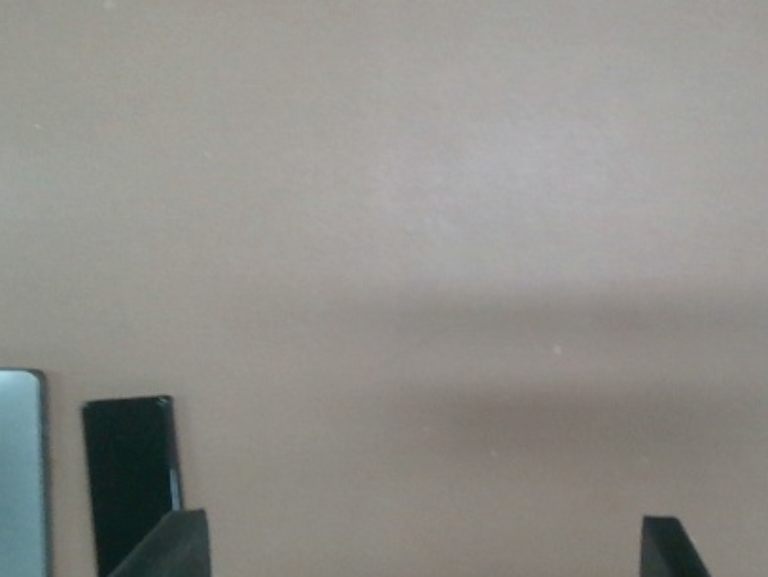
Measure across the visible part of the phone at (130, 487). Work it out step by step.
Actual size ≈ 7.6 cm
Edge pixels: (88, 492), (181, 482)
Apparent size = sqrt((181 - 88)^2 + (492 - 482)^2) = 94 px
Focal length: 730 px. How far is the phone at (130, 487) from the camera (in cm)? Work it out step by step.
Distance = focal length * actual size / apparent size = 730 * 7.6 / 94 = 59.0 cm
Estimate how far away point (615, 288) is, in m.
0.545
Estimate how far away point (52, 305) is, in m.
0.576
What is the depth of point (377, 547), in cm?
56.7
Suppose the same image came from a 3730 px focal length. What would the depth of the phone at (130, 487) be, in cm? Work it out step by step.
Distance = focal length * actual size / apparent size = 3730 * 7.6 / 94 = 301.6 cm
